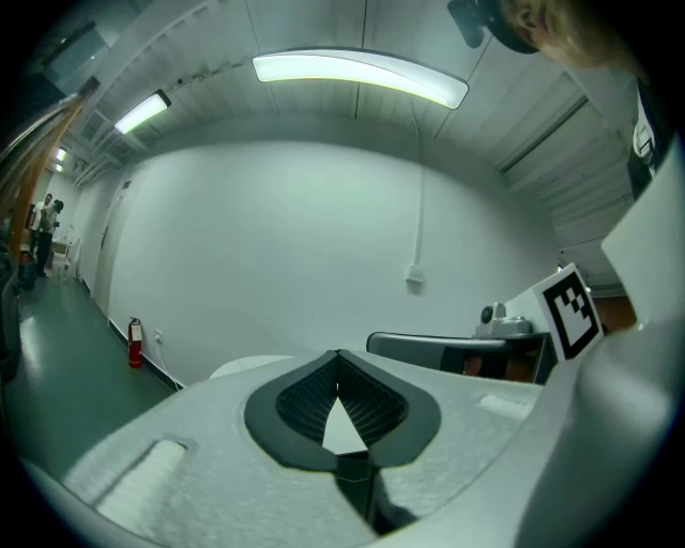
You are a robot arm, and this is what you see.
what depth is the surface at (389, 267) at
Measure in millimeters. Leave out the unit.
904

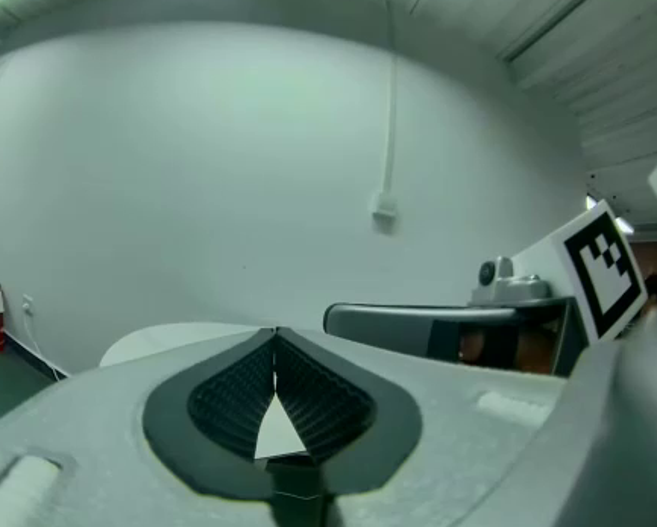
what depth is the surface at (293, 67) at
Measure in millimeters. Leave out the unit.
782

